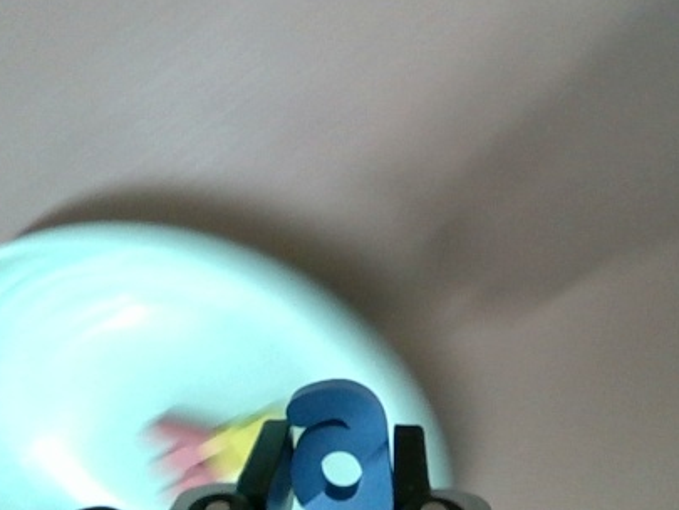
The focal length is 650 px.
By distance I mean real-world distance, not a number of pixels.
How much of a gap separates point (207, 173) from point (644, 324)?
0.496ft

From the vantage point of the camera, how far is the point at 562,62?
0.181 meters

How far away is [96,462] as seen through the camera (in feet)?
0.868

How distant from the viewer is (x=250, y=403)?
0.789 feet

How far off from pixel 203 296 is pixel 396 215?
0.071 meters

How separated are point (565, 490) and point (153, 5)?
0.717ft

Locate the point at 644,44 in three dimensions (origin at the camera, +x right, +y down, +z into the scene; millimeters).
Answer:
(86, -59, 175)

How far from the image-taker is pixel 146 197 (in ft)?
0.716

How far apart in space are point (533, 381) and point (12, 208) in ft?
0.620

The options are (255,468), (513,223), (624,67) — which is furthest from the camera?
(513,223)

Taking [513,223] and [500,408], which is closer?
[513,223]

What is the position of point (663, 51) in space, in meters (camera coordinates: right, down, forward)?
(0.091, -0.057, 0.175)

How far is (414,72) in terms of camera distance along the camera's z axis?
0.189 meters

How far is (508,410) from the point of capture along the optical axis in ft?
0.751

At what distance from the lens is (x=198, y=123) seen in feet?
0.673

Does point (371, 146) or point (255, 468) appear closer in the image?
point (255, 468)

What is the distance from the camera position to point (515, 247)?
0.672 feet
